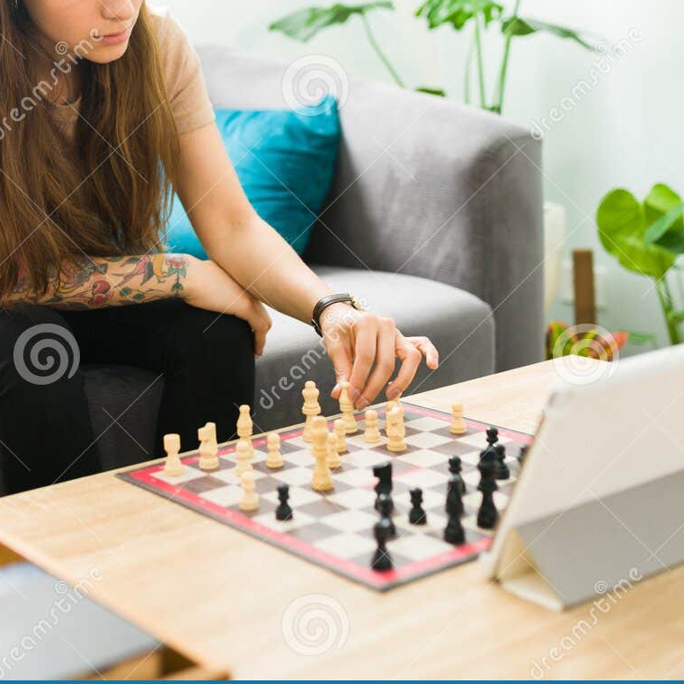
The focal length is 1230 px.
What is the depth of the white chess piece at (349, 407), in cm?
136.7
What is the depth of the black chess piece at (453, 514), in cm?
104.0
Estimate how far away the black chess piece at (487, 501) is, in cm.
106.4
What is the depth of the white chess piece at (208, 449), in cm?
128.4
